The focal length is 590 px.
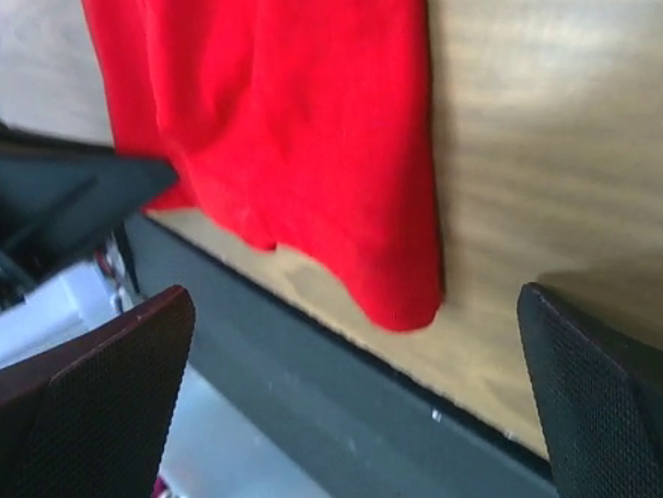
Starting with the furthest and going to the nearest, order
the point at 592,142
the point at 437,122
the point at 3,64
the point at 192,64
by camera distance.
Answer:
the point at 3,64
the point at 192,64
the point at 437,122
the point at 592,142

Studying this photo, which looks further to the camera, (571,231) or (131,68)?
(131,68)

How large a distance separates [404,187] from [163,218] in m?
0.238

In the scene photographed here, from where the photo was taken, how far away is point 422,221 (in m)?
0.160

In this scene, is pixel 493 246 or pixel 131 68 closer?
pixel 493 246

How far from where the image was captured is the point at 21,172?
0.259 m

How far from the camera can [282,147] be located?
7.37 inches

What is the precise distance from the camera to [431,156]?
0.498 feet

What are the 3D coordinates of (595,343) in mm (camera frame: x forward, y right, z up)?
(99, 45, -16)

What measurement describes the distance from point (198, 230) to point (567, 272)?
0.226 m

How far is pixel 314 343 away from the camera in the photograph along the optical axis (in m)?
0.268

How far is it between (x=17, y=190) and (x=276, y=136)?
14.1 centimetres

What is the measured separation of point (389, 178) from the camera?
0.508ft

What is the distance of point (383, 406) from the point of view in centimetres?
24.0

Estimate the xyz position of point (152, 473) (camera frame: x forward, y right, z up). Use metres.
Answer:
(0.127, -0.037, -0.046)

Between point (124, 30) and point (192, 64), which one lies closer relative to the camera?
point (192, 64)

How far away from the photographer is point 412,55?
135 millimetres

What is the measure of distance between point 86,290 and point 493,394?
2.072 feet

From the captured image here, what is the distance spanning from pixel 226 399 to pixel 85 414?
0.340m

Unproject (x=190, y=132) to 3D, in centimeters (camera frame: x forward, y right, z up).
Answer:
(21.2, -5.0, 4.2)

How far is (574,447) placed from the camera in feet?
0.352

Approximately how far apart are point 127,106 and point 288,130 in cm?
12.7

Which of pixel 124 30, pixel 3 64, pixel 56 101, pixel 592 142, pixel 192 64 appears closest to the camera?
pixel 592 142
